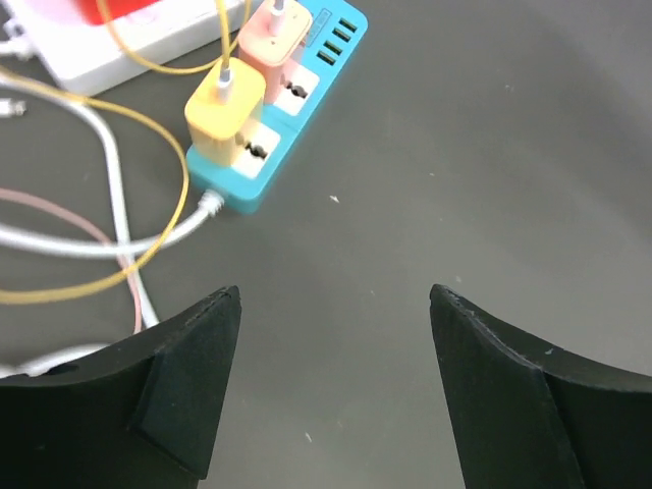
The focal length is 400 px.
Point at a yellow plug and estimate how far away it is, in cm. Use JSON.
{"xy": [222, 126], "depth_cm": 19.5}
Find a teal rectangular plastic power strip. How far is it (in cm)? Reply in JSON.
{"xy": [338, 30], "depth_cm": 26.8}
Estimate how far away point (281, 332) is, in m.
0.256
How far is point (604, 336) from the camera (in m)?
0.310
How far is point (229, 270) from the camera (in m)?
0.255
